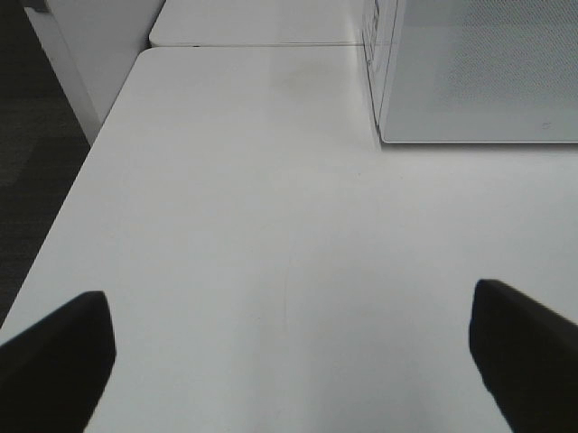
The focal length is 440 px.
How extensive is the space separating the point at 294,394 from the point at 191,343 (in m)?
0.096

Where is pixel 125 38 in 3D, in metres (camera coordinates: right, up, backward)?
(-0.235, 0.231, -0.653)

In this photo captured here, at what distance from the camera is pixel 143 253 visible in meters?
0.439

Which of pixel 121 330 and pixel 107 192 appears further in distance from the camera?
pixel 107 192

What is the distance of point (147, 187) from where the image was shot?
19.78 inches

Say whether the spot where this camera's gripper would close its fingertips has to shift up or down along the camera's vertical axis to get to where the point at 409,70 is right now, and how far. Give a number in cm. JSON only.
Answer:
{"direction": "up", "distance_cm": 15.8}

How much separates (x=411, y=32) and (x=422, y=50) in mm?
22

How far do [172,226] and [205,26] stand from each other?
0.434m

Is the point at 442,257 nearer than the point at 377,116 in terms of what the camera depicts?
Yes

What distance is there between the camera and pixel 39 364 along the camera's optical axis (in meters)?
0.088

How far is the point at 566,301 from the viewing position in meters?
0.393

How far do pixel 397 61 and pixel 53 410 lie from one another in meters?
0.426

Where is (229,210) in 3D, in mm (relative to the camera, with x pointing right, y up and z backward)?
(-62, -15, -476)

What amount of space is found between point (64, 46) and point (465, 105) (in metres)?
0.448

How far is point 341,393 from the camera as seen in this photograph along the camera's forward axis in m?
0.344

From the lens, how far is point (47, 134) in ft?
5.613

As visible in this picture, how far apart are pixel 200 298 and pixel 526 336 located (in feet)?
1.116

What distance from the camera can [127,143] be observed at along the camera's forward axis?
0.554 metres

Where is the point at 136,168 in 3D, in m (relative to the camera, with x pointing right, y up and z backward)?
(-0.176, 0.034, -0.524)

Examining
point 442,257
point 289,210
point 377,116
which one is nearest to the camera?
point 442,257

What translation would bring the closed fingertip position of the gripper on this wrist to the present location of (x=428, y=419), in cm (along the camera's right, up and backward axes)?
(10.4, -13.2, -21.0)

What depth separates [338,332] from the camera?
37.8cm

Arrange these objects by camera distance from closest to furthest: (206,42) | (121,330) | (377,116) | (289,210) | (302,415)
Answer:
1. (302,415)
2. (121,330)
3. (289,210)
4. (377,116)
5. (206,42)

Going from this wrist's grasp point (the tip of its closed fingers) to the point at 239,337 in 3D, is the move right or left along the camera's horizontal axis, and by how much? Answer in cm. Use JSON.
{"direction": "left", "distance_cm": 4.0}

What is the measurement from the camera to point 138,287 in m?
0.413

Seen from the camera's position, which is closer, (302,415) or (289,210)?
(302,415)

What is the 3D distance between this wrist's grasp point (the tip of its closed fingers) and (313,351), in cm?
26.5
